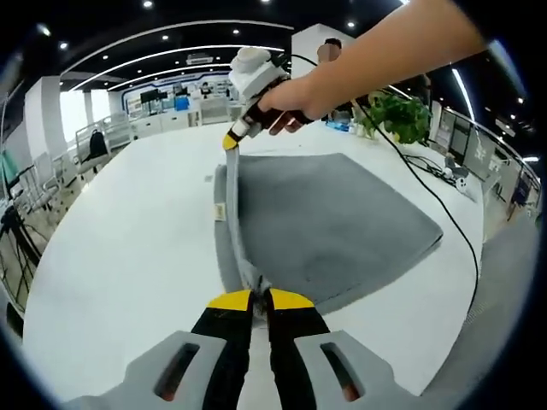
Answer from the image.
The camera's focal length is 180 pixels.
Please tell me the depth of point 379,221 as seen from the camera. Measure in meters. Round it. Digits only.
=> 0.25
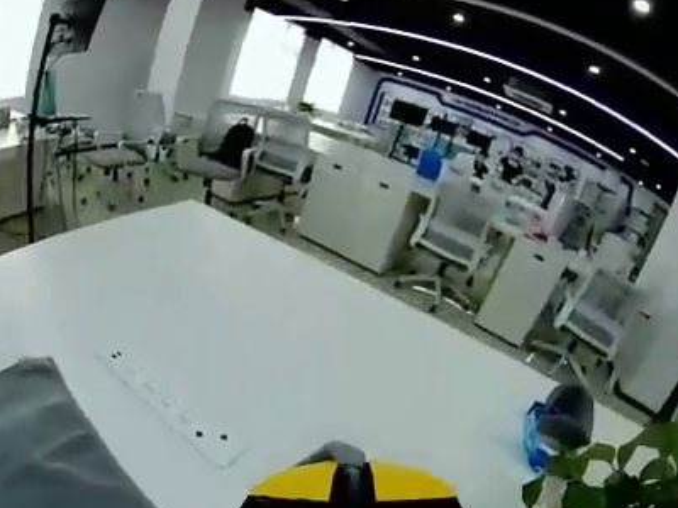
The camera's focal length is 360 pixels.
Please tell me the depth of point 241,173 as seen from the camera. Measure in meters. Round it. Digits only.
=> 2.74
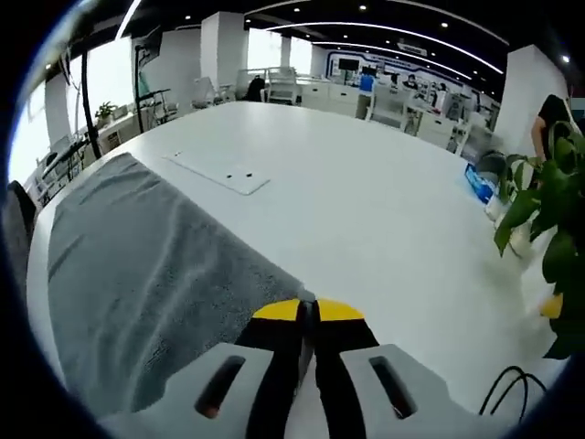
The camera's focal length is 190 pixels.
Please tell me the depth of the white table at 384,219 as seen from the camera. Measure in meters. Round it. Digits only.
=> 0.25
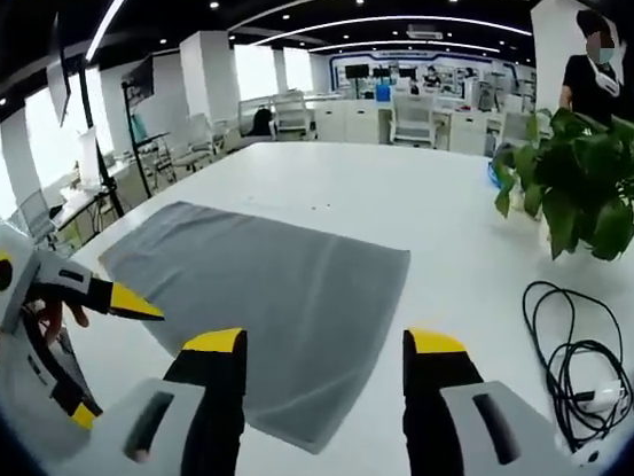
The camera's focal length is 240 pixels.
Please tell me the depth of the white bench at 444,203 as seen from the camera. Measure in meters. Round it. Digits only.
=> 0.52
